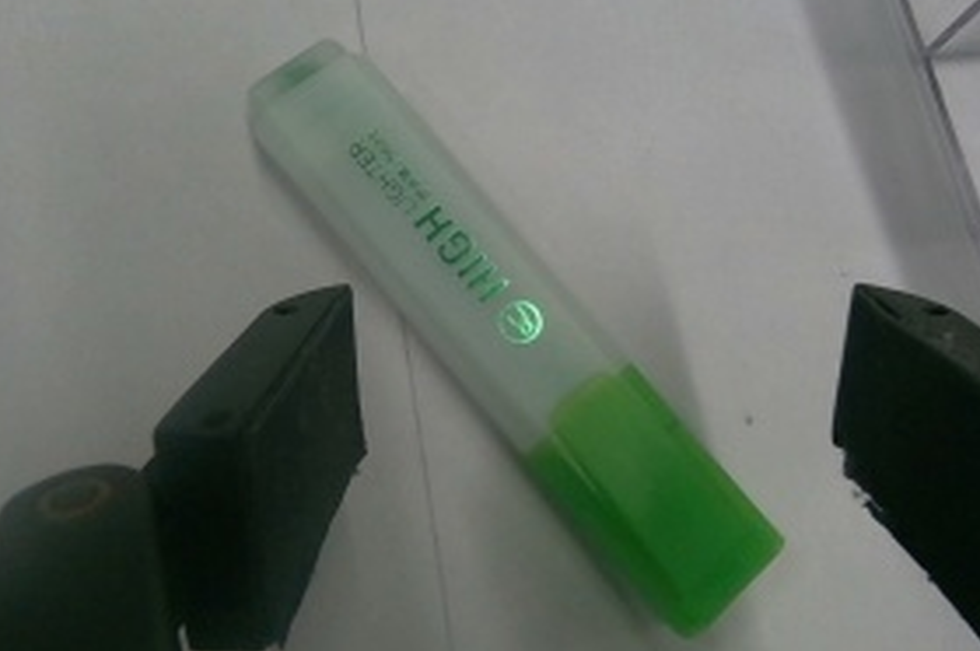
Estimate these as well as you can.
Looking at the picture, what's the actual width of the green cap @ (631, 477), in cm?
2.4
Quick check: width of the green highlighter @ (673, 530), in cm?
2.3
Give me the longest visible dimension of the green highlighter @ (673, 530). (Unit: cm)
11.9
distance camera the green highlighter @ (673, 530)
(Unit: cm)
12.1
